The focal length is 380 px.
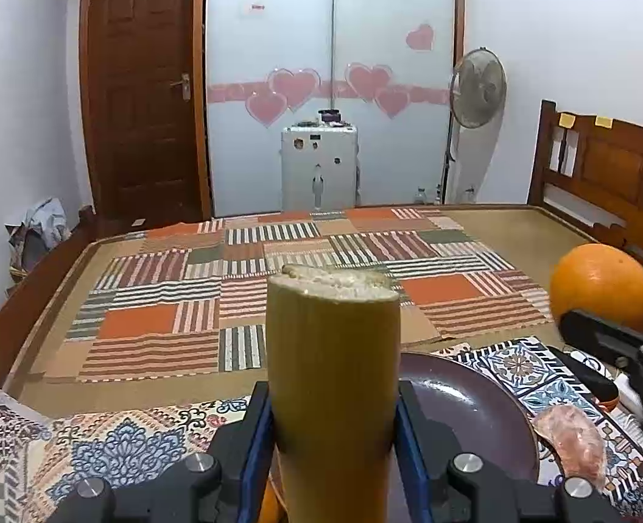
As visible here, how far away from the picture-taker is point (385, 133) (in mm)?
2109

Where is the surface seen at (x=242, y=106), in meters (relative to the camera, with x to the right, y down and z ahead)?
(-0.434, -0.846, 1.894)

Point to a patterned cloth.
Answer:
(0, 470)

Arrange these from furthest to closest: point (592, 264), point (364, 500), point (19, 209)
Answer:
1. point (19, 209)
2. point (592, 264)
3. point (364, 500)

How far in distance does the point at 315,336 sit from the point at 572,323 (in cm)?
12.6

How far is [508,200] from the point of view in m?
1.806

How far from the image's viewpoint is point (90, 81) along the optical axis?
204.8cm

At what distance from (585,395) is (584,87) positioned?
1.509 metres

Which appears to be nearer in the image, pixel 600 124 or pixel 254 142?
pixel 600 124

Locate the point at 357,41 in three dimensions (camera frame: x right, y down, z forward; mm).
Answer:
(189, -1245, 1851)

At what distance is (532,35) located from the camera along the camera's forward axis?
4.526ft

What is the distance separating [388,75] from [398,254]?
1.427 m

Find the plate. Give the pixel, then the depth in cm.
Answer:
(462,417), 26.2 cm

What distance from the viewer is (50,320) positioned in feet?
2.386

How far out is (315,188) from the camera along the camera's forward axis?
178.5 centimetres

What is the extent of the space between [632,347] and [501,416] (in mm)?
163

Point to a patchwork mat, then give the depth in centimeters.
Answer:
(254, 259), 99.2 centimeters

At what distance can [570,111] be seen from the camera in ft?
4.194

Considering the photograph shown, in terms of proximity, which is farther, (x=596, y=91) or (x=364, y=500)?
(x=596, y=91)

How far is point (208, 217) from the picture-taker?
2058 millimetres
